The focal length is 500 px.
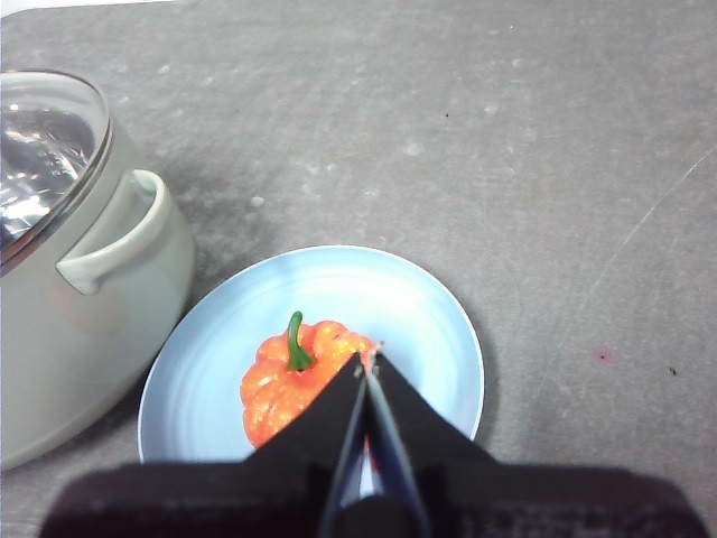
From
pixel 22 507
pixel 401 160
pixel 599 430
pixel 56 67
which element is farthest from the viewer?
pixel 56 67

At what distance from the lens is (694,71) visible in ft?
1.52

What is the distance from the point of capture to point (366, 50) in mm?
585

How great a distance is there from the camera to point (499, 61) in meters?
0.53

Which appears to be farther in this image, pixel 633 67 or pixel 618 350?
pixel 633 67

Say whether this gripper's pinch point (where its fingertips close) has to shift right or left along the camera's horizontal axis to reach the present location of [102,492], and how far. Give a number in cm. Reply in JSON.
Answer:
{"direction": "left", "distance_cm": 2.7}

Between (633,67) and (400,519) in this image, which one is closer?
(400,519)

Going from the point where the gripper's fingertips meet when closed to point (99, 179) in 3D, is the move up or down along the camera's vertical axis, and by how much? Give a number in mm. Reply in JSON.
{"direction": "up", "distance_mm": 72}

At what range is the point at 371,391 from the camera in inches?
4.22

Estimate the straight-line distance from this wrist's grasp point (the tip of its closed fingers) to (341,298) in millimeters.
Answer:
220

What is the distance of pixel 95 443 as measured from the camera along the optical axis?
1.034 ft

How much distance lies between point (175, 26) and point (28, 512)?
0.65 m

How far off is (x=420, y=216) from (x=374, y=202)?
0.04 meters

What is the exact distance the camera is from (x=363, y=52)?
22.99 inches

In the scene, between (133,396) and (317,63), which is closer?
(133,396)

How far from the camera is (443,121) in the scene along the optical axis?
1.558ft

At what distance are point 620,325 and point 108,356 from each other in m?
0.30

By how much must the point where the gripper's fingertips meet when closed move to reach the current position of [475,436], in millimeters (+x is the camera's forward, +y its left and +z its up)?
(149, -61, -69)

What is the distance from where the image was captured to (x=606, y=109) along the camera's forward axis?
0.45 meters

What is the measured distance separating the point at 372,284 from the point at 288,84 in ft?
1.03

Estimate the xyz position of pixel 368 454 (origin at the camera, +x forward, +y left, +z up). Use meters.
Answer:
(0.129, 0.000, -0.048)

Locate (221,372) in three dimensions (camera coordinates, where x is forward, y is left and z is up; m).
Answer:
(0.330, 0.095, -0.069)

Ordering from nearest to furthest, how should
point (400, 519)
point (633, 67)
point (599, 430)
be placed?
point (400, 519) → point (599, 430) → point (633, 67)

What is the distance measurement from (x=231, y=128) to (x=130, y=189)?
0.854 ft

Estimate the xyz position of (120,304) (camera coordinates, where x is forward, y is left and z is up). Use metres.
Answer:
(0.279, 0.136, -0.020)

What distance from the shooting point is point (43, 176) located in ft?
1.25

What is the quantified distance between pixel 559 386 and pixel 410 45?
1.421 feet
